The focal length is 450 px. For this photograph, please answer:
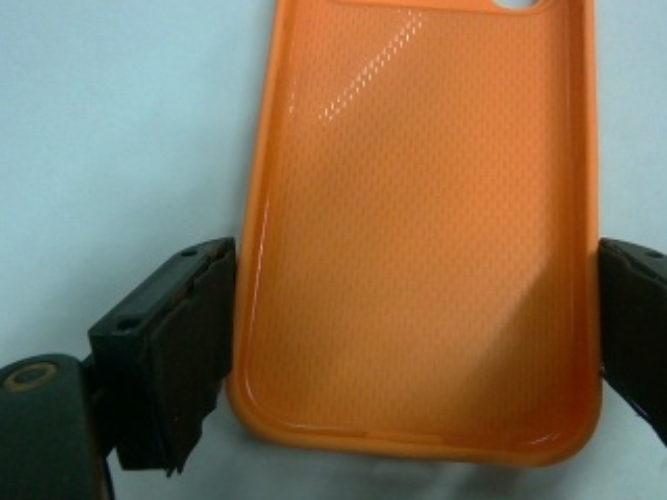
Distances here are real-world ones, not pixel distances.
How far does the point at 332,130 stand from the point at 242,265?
0.036m

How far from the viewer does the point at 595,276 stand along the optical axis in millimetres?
86

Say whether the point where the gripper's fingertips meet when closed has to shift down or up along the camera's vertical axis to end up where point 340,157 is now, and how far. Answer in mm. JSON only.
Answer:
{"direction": "up", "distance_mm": 28}

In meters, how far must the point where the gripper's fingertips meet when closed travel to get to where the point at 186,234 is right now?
0.056

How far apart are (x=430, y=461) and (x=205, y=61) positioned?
11.3 cm

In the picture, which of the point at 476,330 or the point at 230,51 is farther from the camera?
the point at 230,51

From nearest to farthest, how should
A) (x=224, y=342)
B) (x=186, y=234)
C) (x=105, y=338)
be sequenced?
(x=105, y=338) → (x=224, y=342) → (x=186, y=234)

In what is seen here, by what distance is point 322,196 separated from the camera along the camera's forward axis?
98 mm

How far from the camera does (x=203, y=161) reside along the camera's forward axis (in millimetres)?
118

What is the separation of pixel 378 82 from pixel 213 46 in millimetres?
52

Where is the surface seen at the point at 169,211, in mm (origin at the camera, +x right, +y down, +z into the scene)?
(-40, -9, 115)

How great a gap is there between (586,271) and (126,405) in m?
0.084

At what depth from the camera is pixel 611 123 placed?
0.370 ft

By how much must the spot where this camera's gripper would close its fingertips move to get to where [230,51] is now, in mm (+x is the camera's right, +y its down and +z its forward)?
(-47, -62, 13)

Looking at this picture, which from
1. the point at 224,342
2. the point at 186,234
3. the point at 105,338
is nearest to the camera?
the point at 105,338

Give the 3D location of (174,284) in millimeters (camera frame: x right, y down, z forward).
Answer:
(-25, 6, 75)

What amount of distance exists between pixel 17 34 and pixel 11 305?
75mm

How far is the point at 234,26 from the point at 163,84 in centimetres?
2.5

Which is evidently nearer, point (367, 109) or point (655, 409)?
point (655, 409)

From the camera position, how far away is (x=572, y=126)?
0.096 metres

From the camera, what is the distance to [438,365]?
0.089 metres

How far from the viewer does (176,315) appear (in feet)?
0.232

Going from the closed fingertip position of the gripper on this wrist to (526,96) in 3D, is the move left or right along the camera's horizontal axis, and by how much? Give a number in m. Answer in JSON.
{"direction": "right", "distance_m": 0.025}

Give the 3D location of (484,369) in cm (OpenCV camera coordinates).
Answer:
(3.0, 2.4, 8.8)

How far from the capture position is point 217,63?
125 millimetres

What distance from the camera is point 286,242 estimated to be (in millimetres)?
97
